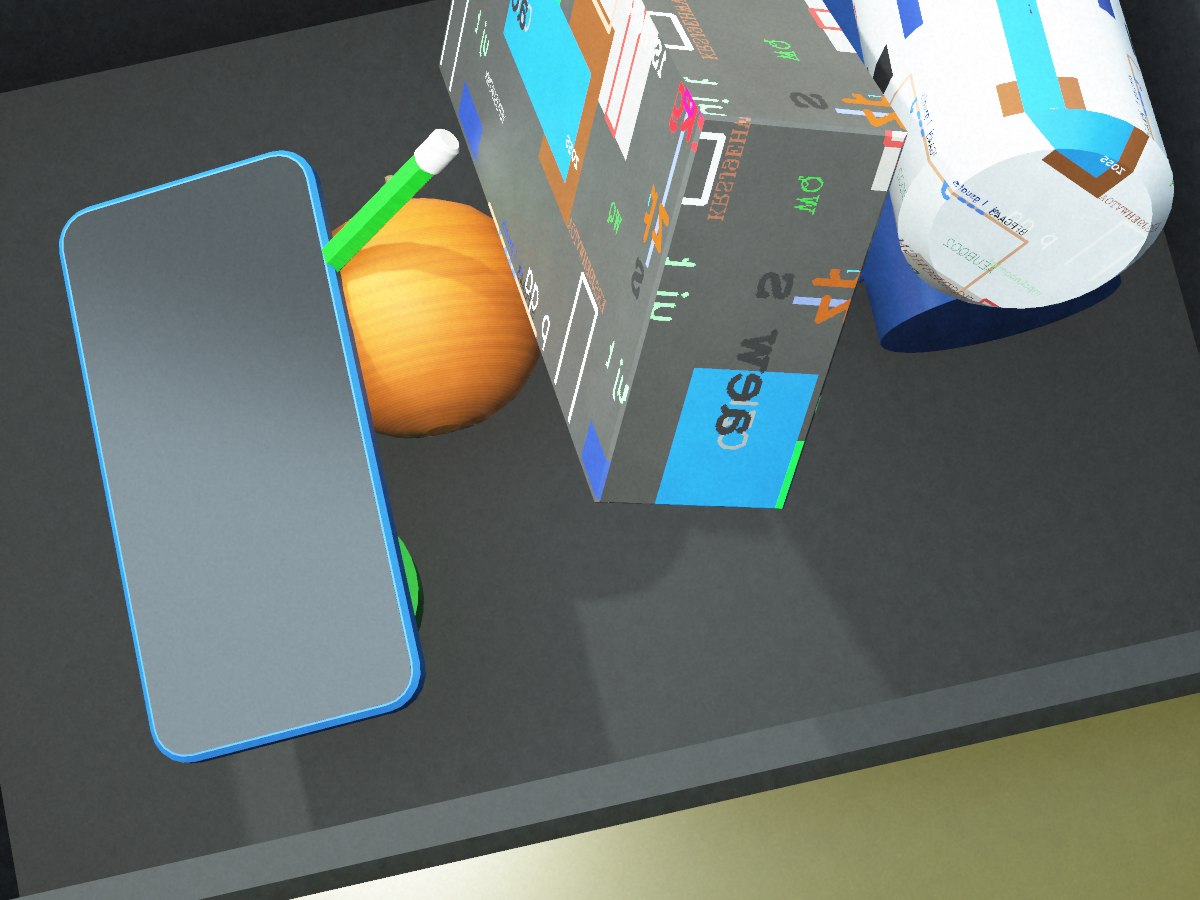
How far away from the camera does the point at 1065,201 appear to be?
51.0 cm

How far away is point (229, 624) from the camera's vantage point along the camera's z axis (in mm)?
604

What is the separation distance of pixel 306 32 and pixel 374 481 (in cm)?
16.8

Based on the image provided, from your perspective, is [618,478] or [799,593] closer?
[618,478]

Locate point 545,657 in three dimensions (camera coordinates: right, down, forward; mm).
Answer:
(-15, 59, 664)

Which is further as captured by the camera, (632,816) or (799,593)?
(799,593)

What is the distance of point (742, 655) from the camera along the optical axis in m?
0.66

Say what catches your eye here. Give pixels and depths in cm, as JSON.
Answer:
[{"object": "box", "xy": [677, 222], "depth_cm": 44.3}]

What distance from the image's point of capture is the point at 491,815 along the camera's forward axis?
1.769 feet

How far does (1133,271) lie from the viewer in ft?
2.25

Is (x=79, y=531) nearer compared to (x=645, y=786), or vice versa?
(x=645, y=786)

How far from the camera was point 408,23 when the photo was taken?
0.70m

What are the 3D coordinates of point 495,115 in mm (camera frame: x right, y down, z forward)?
(-25, -81, 570)

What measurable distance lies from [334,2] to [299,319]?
122 millimetres

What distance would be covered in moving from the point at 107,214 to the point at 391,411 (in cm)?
9.3

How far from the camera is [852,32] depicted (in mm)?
639

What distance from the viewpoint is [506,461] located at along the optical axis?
0.68m

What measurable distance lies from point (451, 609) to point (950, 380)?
0.520 ft
